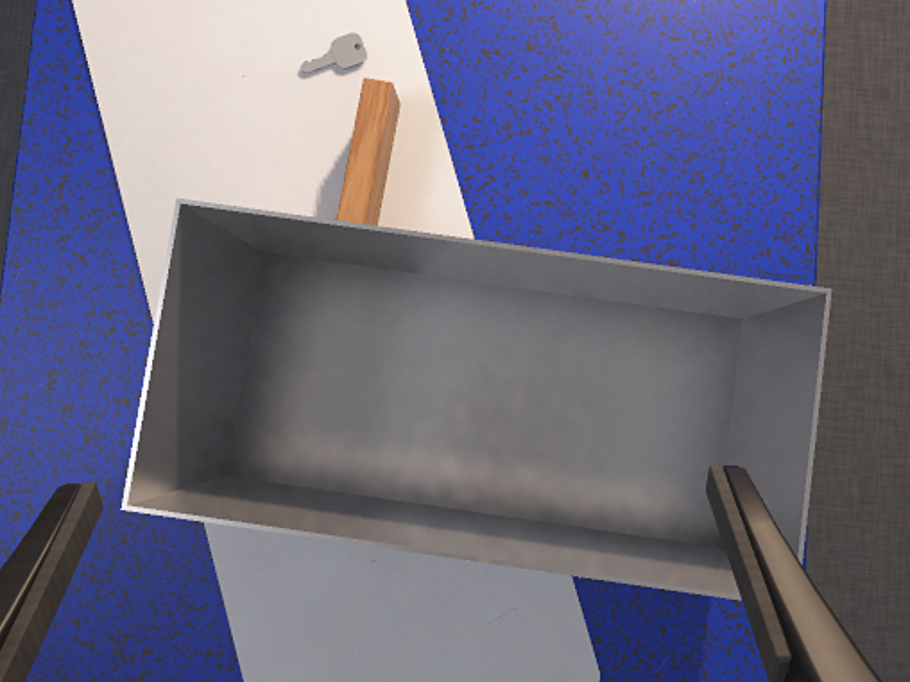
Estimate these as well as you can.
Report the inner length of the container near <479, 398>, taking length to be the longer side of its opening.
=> About 30 centimetres.
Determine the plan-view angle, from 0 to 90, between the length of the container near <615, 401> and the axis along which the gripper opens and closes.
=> About 9 degrees.
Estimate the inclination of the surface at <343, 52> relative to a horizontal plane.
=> About 2 degrees.
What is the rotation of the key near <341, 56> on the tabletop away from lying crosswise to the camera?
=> About 21 degrees.
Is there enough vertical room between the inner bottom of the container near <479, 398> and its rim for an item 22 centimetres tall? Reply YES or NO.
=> NO.
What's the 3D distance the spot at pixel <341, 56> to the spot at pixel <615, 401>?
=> About 27 centimetres.
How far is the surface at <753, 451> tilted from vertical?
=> About 0 degrees.
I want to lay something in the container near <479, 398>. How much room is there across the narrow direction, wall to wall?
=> About 14 centimetres.
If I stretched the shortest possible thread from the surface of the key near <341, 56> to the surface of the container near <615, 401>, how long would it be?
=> About 11 centimetres.
